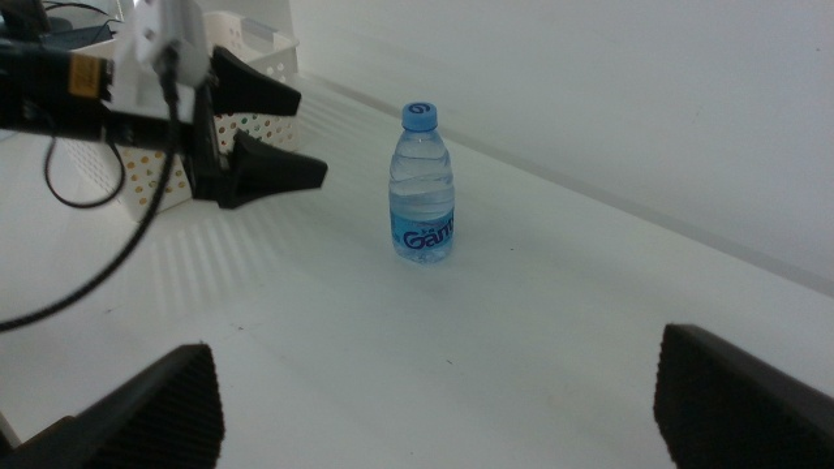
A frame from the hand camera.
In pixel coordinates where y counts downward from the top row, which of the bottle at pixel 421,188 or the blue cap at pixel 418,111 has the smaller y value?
The blue cap.
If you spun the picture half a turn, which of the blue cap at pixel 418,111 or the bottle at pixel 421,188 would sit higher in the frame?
The bottle.
